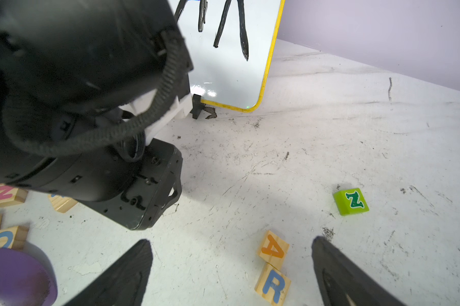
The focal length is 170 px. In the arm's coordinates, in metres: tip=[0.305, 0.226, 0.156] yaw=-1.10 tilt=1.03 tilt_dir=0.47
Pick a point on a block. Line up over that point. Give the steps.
Block: pixel (272, 287)
Spot straight below the gripper: (229, 258)
Gap right in the picture ≈ 0.047 m
Gap up in the picture ≈ -0.026 m
Picture right, in the arm's axes = (cos(yaw), sin(yaw)) = (cos(-1.10), sin(-1.10)) = (0.454, -0.891)
Picture up, in the arm's axes = (-sin(yaw), cos(yaw)) = (0.891, 0.454)
Move = gap right * picture right + gap up * picture up = 0.047 * (0.454, -0.891) + (-0.026) * (0.891, 0.454) = (-0.002, -0.054) m
Goal = tip + move = (0.305, 0.226) + (-0.002, -0.054) = (0.303, 0.172) m
Length of the move = sqrt((-0.002)^2 + (-0.054)^2) = 0.054 m
Lined up before the move (within 0.02 m)? 0.054 >= 0.02, so no
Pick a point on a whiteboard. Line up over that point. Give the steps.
Whiteboard: pixel (226, 78)
Spot straight below the gripper: (229, 258)
Gap right in the picture ≈ -0.007 m
Gap up in the picture ≈ 0.235 m
Picture right, in the arm's axes = (cos(yaw), sin(yaw)) = (cos(-1.10), sin(-1.10)) = (0.454, -0.891)
Picture up, in the arm's axes = (-sin(yaw), cos(yaw)) = (0.891, 0.454)
Move = gap right * picture right + gap up * picture up = -0.007 * (0.454, -0.891) + 0.235 * (0.891, 0.454) = (0.206, 0.113) m
Goal = tip + move = (0.305, 0.226) + (0.206, 0.113) = (0.511, 0.339) m
Length of the move = sqrt(0.206^2 + 0.113^2) = 0.235 m
Lined up before the move (within 0.02 m)? 0.235 >= 0.02, so no
